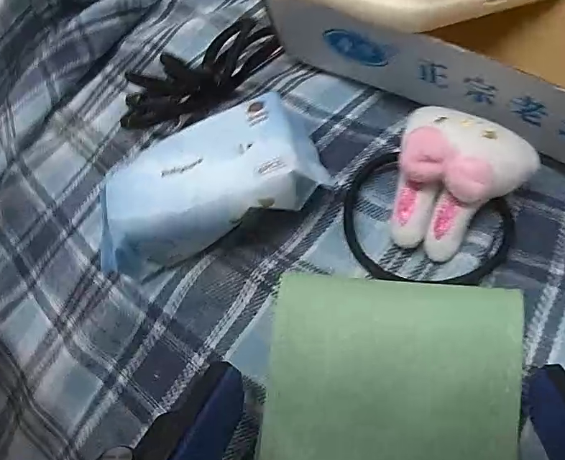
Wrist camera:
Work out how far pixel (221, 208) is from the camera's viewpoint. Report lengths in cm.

Approximately 13.7 centimetres

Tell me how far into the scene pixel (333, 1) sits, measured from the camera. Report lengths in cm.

Approximately 14.6 centimetres

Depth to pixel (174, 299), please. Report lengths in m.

Approximately 0.154 metres

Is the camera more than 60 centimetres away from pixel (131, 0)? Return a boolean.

False

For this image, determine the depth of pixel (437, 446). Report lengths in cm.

Approximately 9.3 centimetres

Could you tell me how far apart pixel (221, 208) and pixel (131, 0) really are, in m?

Approximately 0.209 metres

